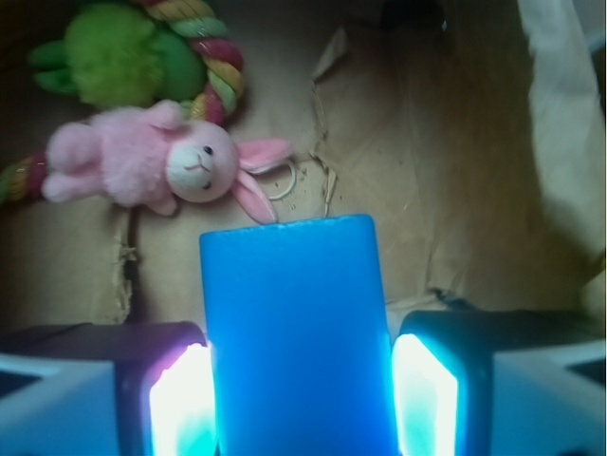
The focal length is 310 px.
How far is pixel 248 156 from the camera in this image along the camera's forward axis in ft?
0.530

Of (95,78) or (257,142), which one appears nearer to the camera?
(95,78)

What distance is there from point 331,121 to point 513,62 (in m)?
0.087

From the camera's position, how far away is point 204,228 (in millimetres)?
167

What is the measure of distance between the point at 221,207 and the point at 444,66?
138 mm

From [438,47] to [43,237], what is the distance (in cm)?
22.7

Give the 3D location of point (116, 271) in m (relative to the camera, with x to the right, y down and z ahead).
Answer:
(-0.078, 0.018, 0.140)

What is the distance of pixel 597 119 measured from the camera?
69 millimetres

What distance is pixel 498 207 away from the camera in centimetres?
13.6

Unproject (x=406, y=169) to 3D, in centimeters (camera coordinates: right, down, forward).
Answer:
(6.8, -3.6, 17.8)

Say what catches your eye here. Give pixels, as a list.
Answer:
- blue block [293, 332]

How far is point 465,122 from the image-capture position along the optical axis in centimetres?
15.4

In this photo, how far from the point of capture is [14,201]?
0.504 ft

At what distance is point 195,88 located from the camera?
150 mm

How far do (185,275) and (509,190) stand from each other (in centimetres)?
15.8

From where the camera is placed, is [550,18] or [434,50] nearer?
[550,18]

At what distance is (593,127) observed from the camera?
69 millimetres
